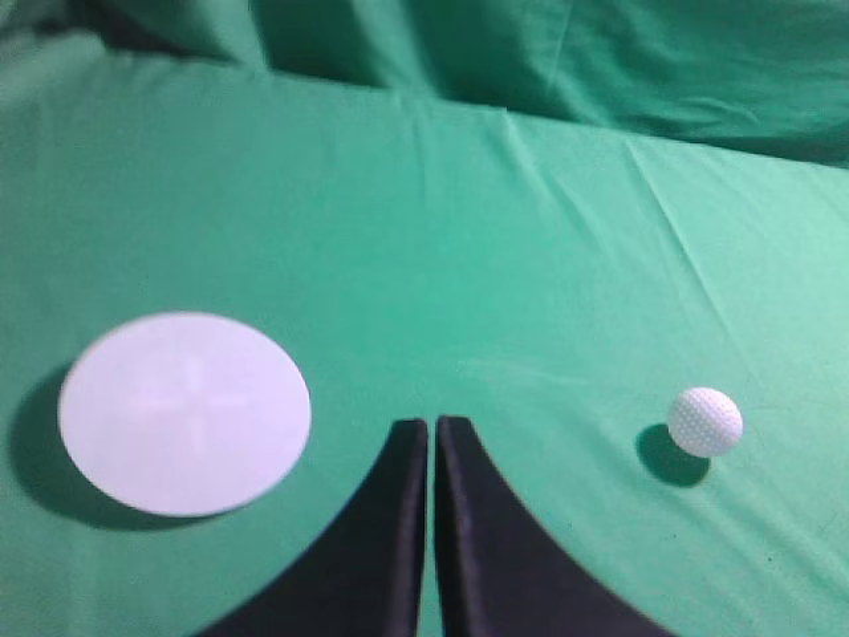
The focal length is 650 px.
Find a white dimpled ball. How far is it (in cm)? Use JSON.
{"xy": [706, 421], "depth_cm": 36.8}
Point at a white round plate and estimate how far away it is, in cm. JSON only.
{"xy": [183, 408], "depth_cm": 33.2}
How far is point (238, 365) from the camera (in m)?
0.36
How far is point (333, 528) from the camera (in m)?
0.08
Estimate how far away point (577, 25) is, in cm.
67.1
